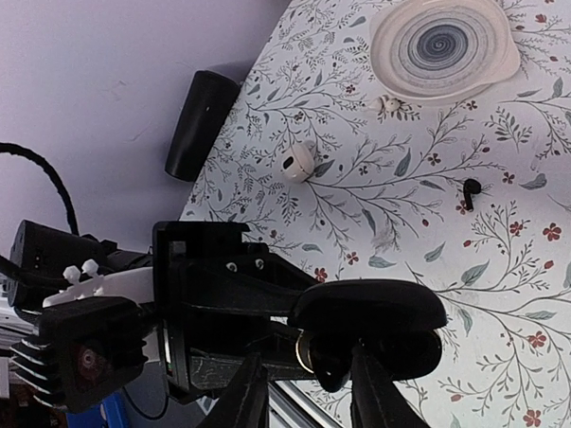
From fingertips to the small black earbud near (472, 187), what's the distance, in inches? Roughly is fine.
10
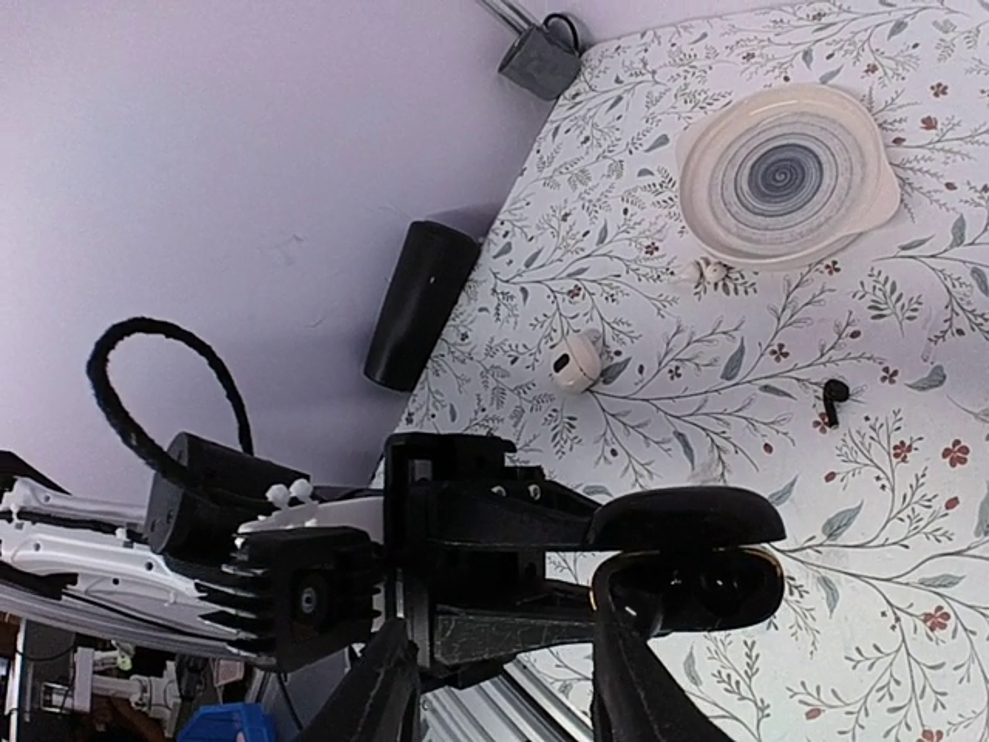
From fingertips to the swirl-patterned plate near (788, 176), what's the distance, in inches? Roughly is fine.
16
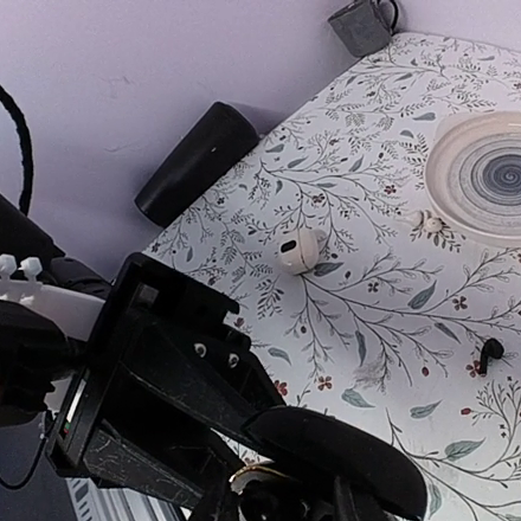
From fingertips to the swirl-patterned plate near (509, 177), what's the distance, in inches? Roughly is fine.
15
